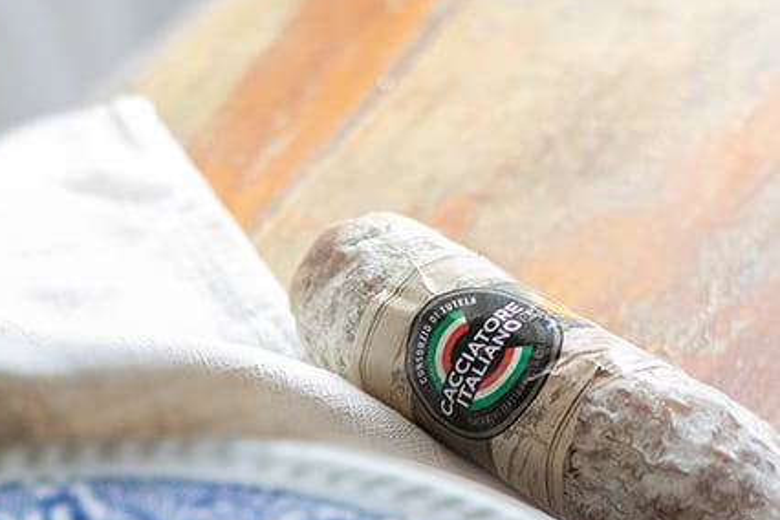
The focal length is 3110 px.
the salami label at (478, 359) width, estimated - 3.8 cm.
lens-to-salami label at (478, 359) distance - 71.1 cm.
